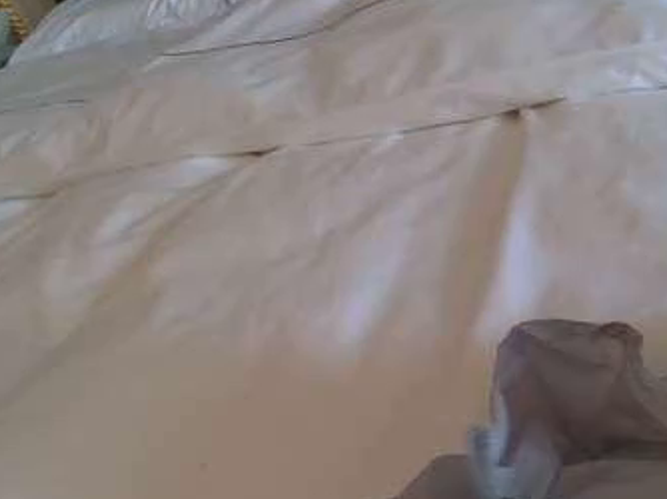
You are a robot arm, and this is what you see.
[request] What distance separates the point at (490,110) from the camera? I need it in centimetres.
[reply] 66.0
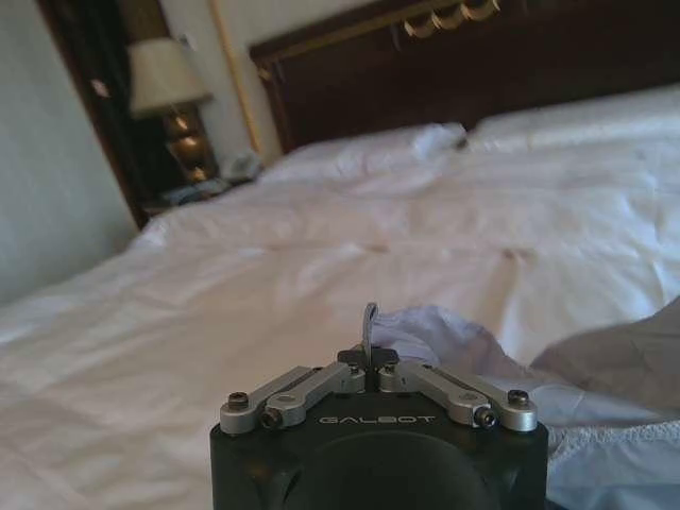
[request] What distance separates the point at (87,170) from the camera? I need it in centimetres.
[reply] 308.8
